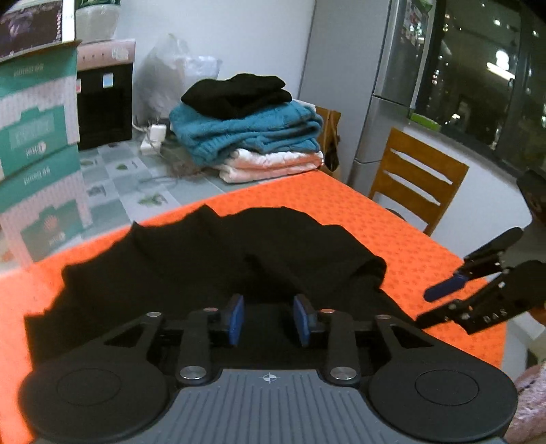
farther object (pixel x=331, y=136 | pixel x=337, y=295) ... pixel x=331, y=136
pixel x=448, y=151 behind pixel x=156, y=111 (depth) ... 23.8 in
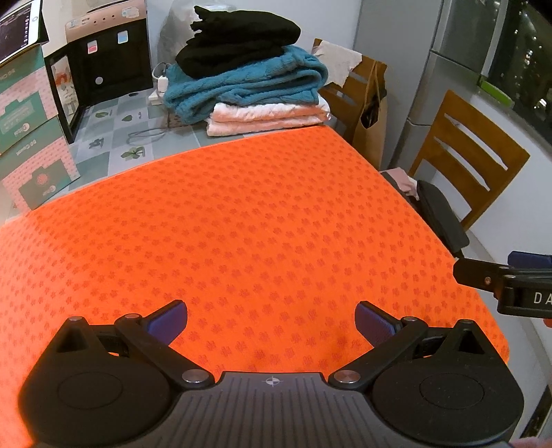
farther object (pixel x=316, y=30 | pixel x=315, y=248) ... pixel x=316, y=30
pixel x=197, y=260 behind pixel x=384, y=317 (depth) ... 8.8 in
